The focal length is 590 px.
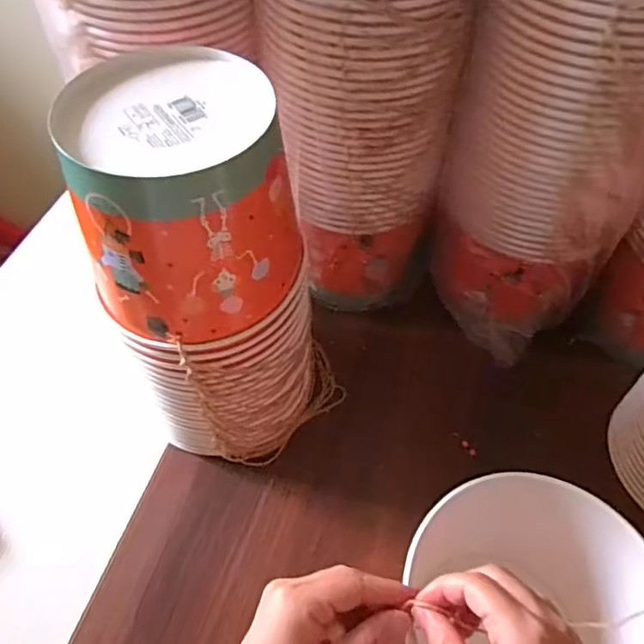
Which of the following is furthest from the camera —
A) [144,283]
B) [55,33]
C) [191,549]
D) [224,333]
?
[191,549]

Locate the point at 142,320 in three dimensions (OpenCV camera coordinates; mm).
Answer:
(-121, -1, 394)

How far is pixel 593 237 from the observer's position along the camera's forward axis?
48.4 cm

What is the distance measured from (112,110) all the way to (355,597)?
1.048 ft

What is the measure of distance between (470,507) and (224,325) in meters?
0.20

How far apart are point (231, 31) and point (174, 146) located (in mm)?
182

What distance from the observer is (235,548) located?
0.50 m

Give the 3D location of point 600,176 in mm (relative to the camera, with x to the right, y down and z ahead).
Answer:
(202, -106, 426)

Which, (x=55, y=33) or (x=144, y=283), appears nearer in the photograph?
(x=144, y=283)

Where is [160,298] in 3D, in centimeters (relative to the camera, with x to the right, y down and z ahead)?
(-10.4, -1.5, 37.6)

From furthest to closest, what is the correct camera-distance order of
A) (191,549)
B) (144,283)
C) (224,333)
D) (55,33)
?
(191,549) → (55,33) → (224,333) → (144,283)

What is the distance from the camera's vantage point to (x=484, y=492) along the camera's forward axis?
392mm

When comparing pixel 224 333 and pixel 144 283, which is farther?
pixel 224 333

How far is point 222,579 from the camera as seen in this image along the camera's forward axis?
0.49 meters

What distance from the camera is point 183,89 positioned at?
0.38m

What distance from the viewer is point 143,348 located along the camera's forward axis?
16.37 inches

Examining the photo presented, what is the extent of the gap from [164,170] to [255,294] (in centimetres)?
10.5

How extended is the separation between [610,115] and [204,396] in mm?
351

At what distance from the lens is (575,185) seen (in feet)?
1.46

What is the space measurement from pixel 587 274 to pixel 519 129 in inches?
6.37

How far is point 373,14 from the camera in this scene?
38.8 cm

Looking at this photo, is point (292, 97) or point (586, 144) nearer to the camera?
point (586, 144)

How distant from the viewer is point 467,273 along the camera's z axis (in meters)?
0.58
